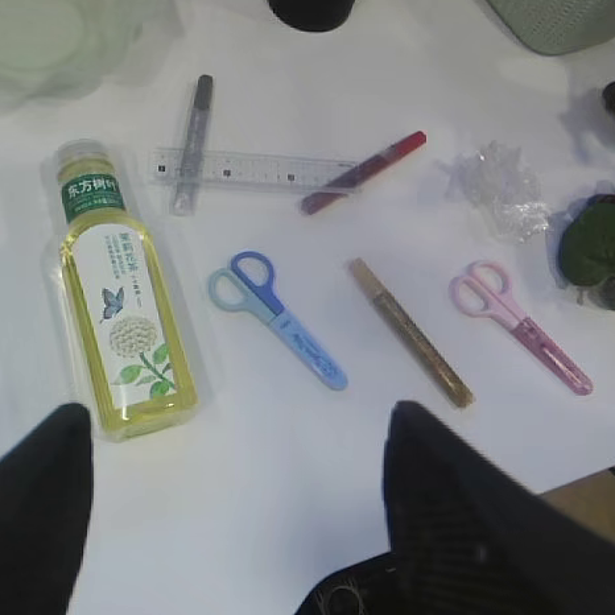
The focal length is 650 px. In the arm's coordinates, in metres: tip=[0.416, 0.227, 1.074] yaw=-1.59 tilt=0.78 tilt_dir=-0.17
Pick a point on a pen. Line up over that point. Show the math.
Pen: at (375, 291)
Going straight down, the gripper lands at: (158, 519)
Gap right in the picture ≈ 0.150 m
Gap up in the picture ≈ 0.158 m
Picture right, in the arm's axes = (cos(yaw), sin(yaw)) = (cos(-1.59), sin(-1.59)) = (-0.019, -1.000)
Picture up, in the arm's axes = (-sin(yaw), cos(yaw)) = (1.000, -0.019)
Move = gap right × picture right + gap up × picture up = 0.150 × (-0.019, -1.000) + 0.158 × (1.000, -0.019) = (0.155, -0.153) m
Target = tip + move = (0.416, 0.227) + (0.155, -0.153) = (0.571, 0.074) m
Length of the move = √(0.155² + (-0.153)²) = 0.218 m
Lined up before the move (within 0.02 m)? 0.218 ≥ 0.02, so no
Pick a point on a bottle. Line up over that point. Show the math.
Bottle: at (143, 387)
Going straight down, the gripper lands at: (158, 519)
Gap right in the picture ≈ -0.015 m
Gap up in the picture ≈ 0.069 m
Picture right, in the arm's axes = (cos(yaw), sin(yaw)) = (cos(-1.59), sin(-1.59)) = (-0.019, -1.000)
Picture up, in the arm's axes = (-sin(yaw), cos(yaw)) = (1.000, -0.019)
Move = gap right × picture right + gap up × picture up = -0.015 × (-0.019, -1.000) + 0.069 × (1.000, -0.019) = (0.069, 0.014) m
Target = tip + move = (0.416, 0.227) + (0.069, 0.014) = (0.485, 0.241) m
Length of the move = √(0.069² + 0.014²) = 0.070 m
Lined up before the move (within 0.02 m)? 0.070 ≥ 0.02, so no
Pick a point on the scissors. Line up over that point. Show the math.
Scissors: at (498, 308)
Going straight down, the gripper lands at: (158, 519)
Gap right in the picture ≈ 0.247 m
Gap up in the picture ≈ 0.152 m
Picture right, in the arm's axes = (cos(yaw), sin(yaw)) = (cos(-1.59), sin(-1.59)) = (-0.019, -1.000)
Picture up, in the arm's axes = (-sin(yaw), cos(yaw)) = (1.000, -0.019)
Move = gap right × picture right + gap up × picture up = 0.247 × (-0.019, -1.000) + 0.152 × (1.000, -0.019) = (0.147, -0.250) m
Target = tip + move = (0.416, 0.227) + (0.147, -0.250) = (0.563, -0.023) m
Length of the move = √(0.147² + (-0.250)²) = 0.290 m
Lined up before the move (within 0.02 m)? 0.290 ≥ 0.02, so no
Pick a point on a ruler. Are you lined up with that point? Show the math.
Ruler: at (248, 172)
Going straight down, the gripper lands at: (158, 519)
Gap right in the picture ≈ 0.058 m
Gap up in the picture ≈ 0.256 m
Picture right, in the arm's axes = (cos(yaw), sin(yaw)) = (cos(-1.59), sin(-1.59)) = (-0.019, -1.000)
Picture up, in the arm's axes = (-sin(yaw), cos(yaw)) = (1.000, -0.019)
Move = gap right × picture right + gap up × picture up = 0.058 × (-0.019, -1.000) + 0.256 × (1.000, -0.019) = (0.255, -0.063) m
Target = tip + move = (0.416, 0.227) + (0.255, -0.063) = (0.671, 0.164) m
Length of the move = √(0.255² + (-0.063)²) = 0.263 m
Lined up (within 0.02 m)? 0.263 ≥ 0.02, so no
